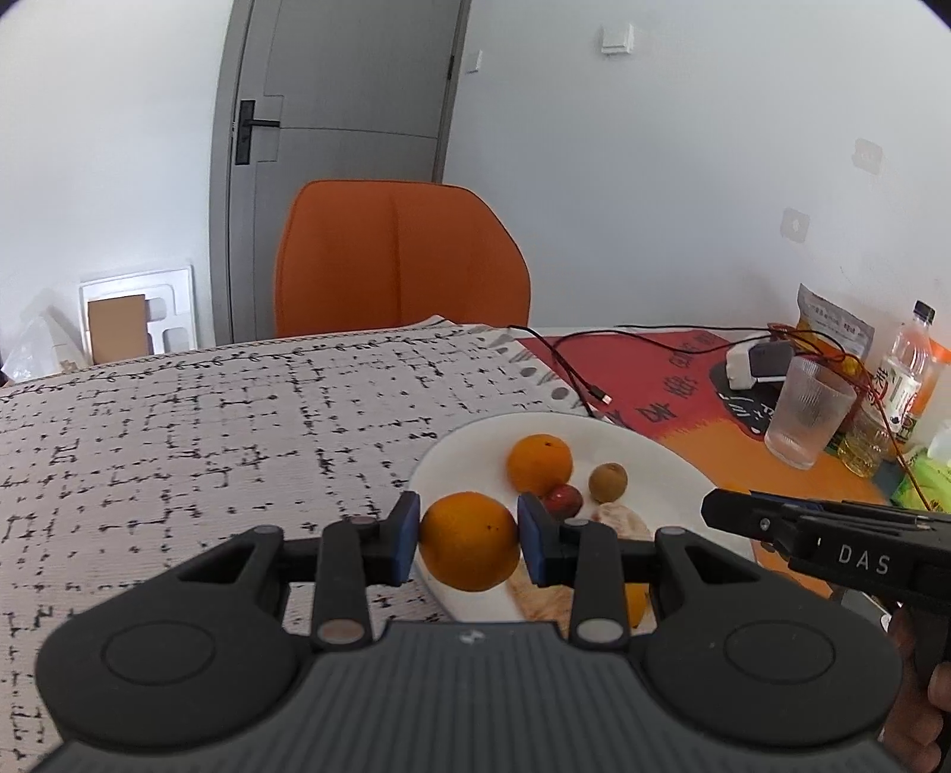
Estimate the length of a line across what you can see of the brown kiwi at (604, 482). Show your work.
Real size ~ 2.7 cm
Endpoints: (588, 487), (628, 477)
Size in the image = sqrt((628 - 588)**2 + (487 - 477)**2) = 41 px
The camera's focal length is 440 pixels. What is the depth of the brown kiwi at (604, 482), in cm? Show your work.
Depth = focal length * real size / size in the image = 440 * 2.7 / 41 = 29.0 cm
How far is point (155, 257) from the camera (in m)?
1.200
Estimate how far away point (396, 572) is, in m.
0.093
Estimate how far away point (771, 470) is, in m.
0.369
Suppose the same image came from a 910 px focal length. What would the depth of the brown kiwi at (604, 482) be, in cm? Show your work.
Depth = focal length * real size / size in the image = 910 * 2.7 / 41 = 59.9 cm
